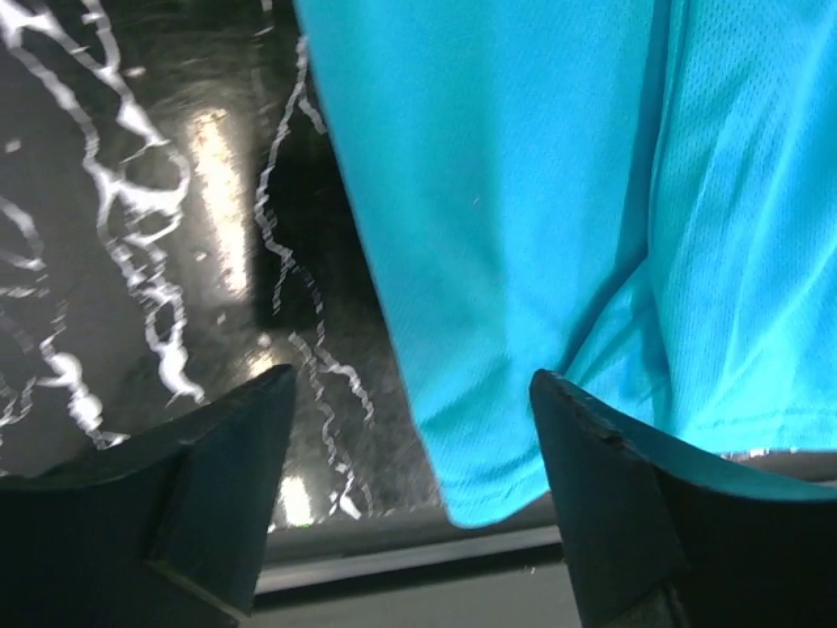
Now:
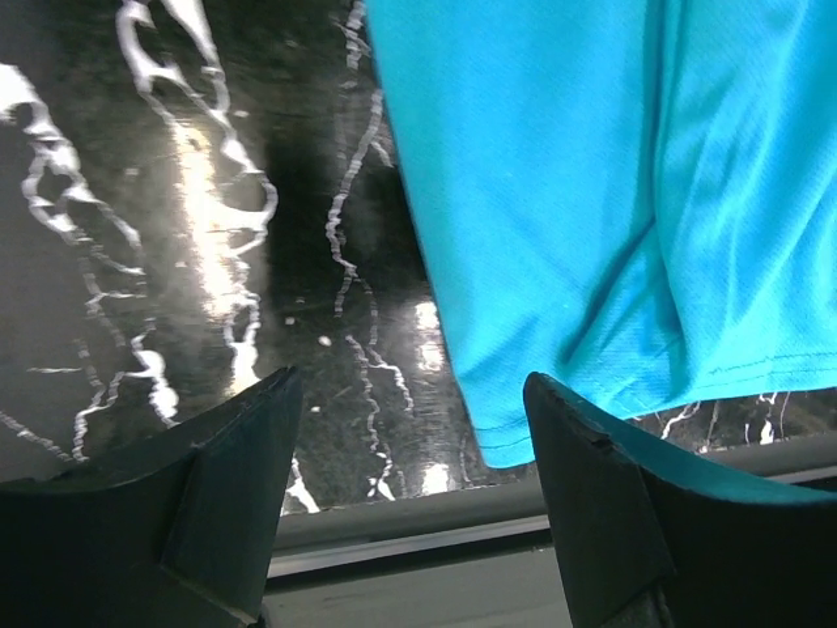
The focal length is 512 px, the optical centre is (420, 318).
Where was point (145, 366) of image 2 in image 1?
[60, 373]
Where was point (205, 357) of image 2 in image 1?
[127, 361]
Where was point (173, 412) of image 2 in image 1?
[98, 423]
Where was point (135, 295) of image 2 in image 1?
[37, 291]
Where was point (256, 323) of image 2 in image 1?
[182, 322]
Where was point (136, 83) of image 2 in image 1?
[5, 37]
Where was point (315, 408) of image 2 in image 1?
hidden
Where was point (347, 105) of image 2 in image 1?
[264, 57]
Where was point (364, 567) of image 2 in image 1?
[333, 588]
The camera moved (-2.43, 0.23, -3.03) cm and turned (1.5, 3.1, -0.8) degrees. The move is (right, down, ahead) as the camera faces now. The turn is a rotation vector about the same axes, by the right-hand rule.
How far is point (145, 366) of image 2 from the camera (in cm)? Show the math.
In image 1: (60, 373)
Lens distortion: small
Without the rotation = (60, 373) rotated by (-1.5, -3.1, 0.8) degrees = (15, 384)
Shift in x = 15 - 145 = -130 px
Pixels from centre = 15 - 420 = -405 px
Depth = (focal length * move right - pixels from centre * move ahead) / shift = (512 * (-2.43) - (-405) * (-3.03)) / (-130) = (-1244.16 - 1227.15) / (-130) = -2471.31 / (-130) = 19.0 cm
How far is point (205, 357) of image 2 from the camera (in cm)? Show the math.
In image 1: (127, 361)
Lens distortion: small
Without the rotation = (127, 361) rotated by (-1.5, -3.1, 0.8) degrees = (88, 372)
Shift in x = 88 - 205 = -117 px
Pixels from centre = 88 - 420 = -332 px
Depth = (focal length * move right - pixels from centre * move ahead) / shift = (512 * (-2.43) - (-332) * (-3.03)) / (-117) = (-1244.16 - 1005.96) / (-117) = -2250.12 / (-117) = 19.2 cm
